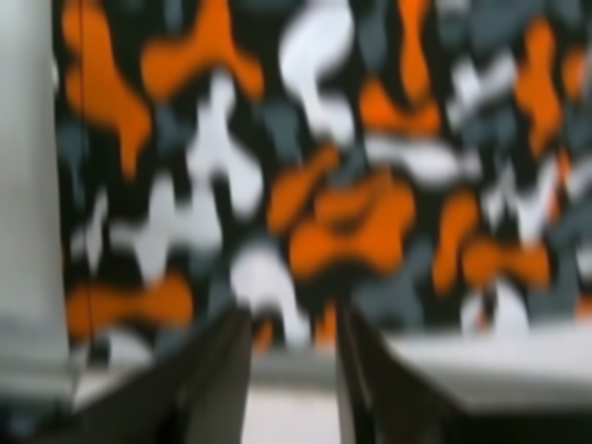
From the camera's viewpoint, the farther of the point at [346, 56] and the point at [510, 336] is the point at [510, 336].
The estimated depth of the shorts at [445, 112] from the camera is 292 millimetres.
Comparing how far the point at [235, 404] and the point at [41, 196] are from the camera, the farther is the point at [41, 196].
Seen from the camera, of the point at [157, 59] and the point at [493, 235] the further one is the point at [493, 235].
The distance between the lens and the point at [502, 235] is 333 millimetres.
